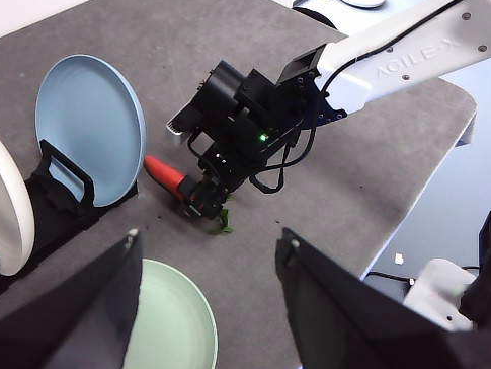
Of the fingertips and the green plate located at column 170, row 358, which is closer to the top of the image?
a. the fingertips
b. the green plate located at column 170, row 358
a. the fingertips
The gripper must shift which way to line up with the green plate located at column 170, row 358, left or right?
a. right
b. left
b. left
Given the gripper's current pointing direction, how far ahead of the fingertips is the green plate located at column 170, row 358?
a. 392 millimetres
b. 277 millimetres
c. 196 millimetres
b. 277 millimetres
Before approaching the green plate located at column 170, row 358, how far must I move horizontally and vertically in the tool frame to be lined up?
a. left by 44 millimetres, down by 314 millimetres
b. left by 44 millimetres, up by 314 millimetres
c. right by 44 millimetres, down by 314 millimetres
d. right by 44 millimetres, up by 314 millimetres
a. left by 44 millimetres, down by 314 millimetres
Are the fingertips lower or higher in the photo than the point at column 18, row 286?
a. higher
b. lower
a. higher
